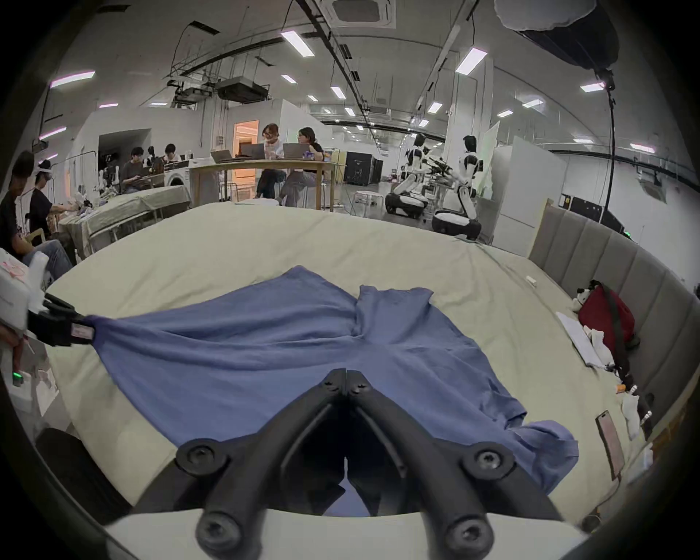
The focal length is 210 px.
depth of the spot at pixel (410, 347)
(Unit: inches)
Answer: 11.3 in.
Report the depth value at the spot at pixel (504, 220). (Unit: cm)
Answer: 240.5 cm.
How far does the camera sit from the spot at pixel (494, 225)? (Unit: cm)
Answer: 253.9 cm.
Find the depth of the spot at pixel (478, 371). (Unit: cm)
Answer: 24.9 cm.
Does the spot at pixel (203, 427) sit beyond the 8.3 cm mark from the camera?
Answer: Yes.
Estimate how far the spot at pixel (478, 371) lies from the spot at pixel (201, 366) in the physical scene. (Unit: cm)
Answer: 38.9 cm.
